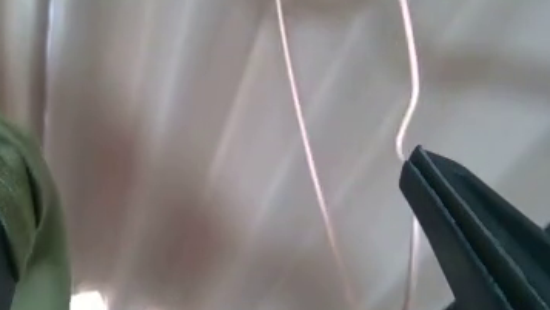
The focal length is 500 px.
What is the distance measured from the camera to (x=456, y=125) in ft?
2.02

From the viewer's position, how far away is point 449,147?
631 millimetres

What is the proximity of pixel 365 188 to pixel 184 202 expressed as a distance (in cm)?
28.5

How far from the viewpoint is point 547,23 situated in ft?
1.75

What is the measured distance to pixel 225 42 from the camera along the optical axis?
60.0 cm

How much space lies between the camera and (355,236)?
745 millimetres

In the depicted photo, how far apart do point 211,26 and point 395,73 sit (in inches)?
8.38

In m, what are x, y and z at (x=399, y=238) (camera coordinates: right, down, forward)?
(0.170, 0.117, 0.728)

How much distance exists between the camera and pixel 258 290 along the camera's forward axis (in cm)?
88.1

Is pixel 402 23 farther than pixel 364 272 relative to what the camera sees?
No

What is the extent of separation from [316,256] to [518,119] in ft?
1.10

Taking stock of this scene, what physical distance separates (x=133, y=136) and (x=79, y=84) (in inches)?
4.30

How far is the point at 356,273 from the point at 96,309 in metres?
0.62

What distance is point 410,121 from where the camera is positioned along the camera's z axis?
0.62 meters

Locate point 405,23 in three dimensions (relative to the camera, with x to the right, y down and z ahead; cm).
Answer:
(13.2, -13.4, 55.6)

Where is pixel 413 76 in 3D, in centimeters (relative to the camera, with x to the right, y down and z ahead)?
(14.8, -8.5, 58.5)

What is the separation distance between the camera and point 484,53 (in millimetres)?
562

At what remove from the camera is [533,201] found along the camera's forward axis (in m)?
0.66

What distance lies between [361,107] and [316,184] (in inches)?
5.23

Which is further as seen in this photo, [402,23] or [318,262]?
[318,262]
